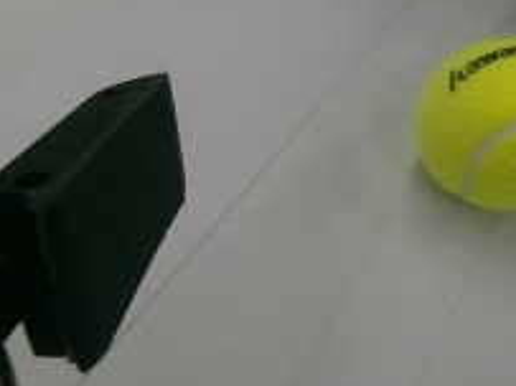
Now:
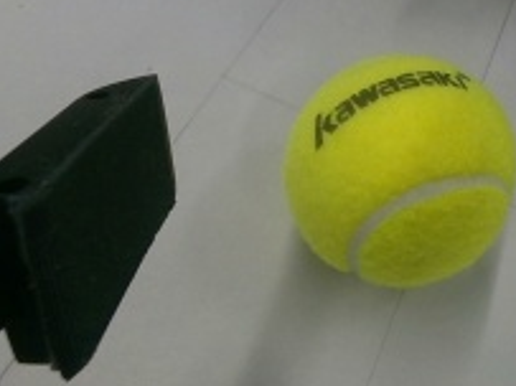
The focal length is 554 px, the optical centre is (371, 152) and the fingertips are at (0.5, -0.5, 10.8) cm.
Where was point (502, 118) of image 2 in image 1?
out of view
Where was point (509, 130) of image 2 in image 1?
out of view
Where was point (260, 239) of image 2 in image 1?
[385, 175]
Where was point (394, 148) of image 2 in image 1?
[509, 91]
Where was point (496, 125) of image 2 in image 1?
out of view
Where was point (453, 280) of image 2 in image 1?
out of view
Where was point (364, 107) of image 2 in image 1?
[488, 64]
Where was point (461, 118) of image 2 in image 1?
out of view
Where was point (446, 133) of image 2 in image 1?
out of view
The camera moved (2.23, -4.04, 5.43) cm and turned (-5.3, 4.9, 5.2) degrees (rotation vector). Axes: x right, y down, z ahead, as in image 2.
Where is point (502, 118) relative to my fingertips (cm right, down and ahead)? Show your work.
Same point in image 1: out of view, so can't triangulate
Depth ≈ 15.2 cm
Right of the camera = (x − centre x) × depth ÷ focal length = (502 − 371) × 15.2 ÷ 554 = 3.6 cm
Down from the camera = (y − centre y) × depth ÷ focal length = (118 − 152) × 15.2 ÷ 554 = -0.9 cm
From the fingertips = (right, down, depth) − fingertips = (3.6, -0.9, 15.2) − (0.5, -0.5, 10.8) = (3.1, -0.4, 4.4) cm
Between the fingers? no
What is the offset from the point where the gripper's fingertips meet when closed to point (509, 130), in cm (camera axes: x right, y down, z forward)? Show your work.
Same point in image 1: out of view, so can't triangulate
Depth ≈ 15.3 cm
Right of the camera = (x − centre x) × depth ÷ focal length = (509 − 371) × 15.3 ÷ 554 = 3.8 cm
Down from the camera = (y − centre y) × depth ÷ focal length = (130 − 152) × 15.3 ÷ 554 = -0.6 cm
From the fingertips = (right, down, depth) − fingertips = (3.8, -0.6, 15.3) − (0.5, -0.5, 10.8) = (3.3, -0.1, 4.5) cm
Between the fingers? no
